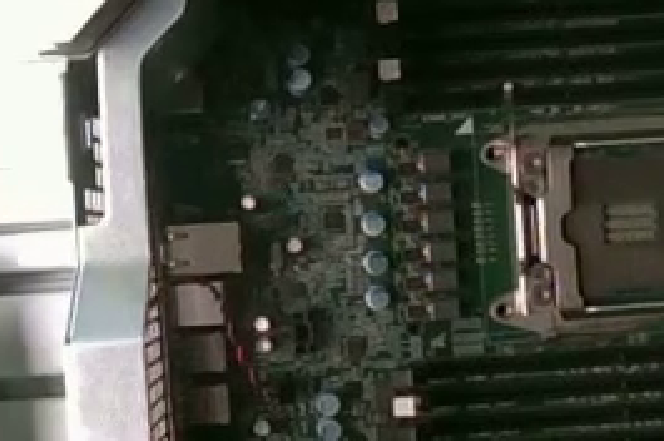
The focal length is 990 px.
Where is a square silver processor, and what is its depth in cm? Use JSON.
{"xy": [630, 206], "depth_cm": 35.3}
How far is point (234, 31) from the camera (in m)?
0.355
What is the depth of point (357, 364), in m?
0.353
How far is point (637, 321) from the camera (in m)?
0.353
